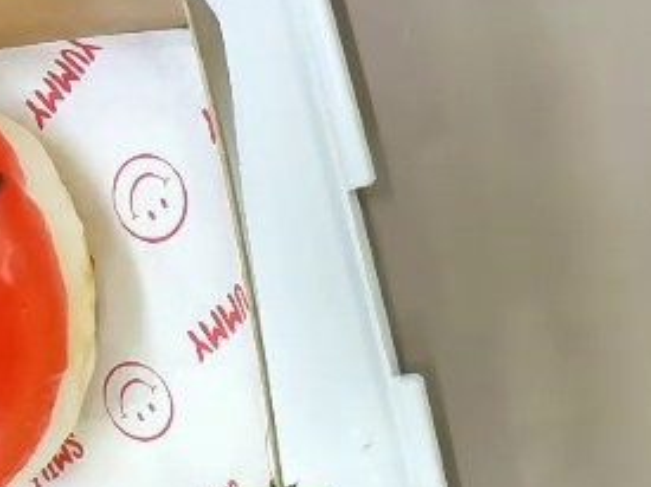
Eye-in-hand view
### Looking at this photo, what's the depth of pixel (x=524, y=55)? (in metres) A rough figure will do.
0.40m

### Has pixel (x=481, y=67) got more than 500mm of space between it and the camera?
No

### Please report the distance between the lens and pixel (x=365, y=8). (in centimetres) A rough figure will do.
43cm

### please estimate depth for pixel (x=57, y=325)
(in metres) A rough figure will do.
0.15m

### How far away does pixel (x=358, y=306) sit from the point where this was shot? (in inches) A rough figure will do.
18in

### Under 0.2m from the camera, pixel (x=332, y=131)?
No

